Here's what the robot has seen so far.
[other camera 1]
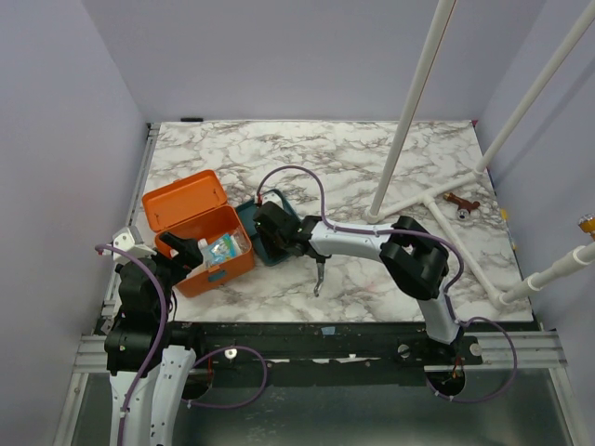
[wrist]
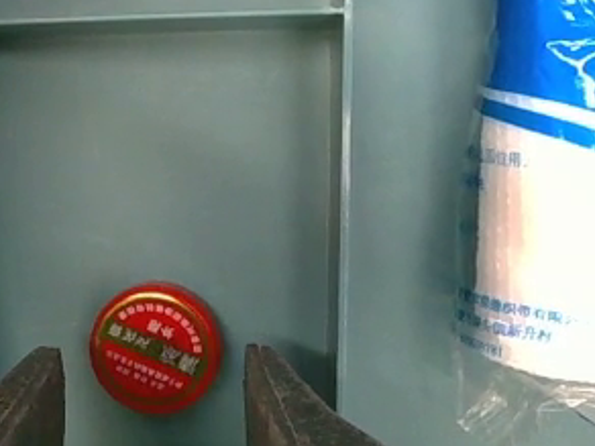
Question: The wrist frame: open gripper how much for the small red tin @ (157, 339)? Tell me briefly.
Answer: Close to 0.027 m.

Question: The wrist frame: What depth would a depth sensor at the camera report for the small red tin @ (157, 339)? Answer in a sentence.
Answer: The small red tin @ (157, 339) sits about 0.158 m away.

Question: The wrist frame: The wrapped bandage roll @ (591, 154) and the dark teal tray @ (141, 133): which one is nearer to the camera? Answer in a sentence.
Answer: It looks like the wrapped bandage roll is nearer.

